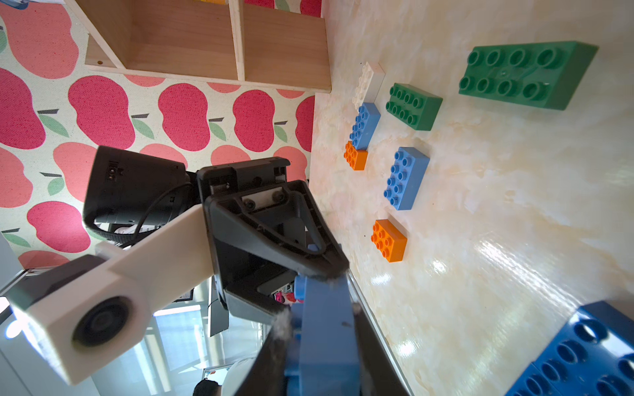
Exceeds 56mm in width: the orange brick seen at x=388, y=240?
=> no
I'd like the distance from the camera to the small blue brick seen at x=408, y=169. Answer in millimeters. Leave out the unit.
=> 241
From where this photo was taken, how far away is the orange brick seen at x=388, y=240? Answer in millimeters. Leave out the unit.
=> 275
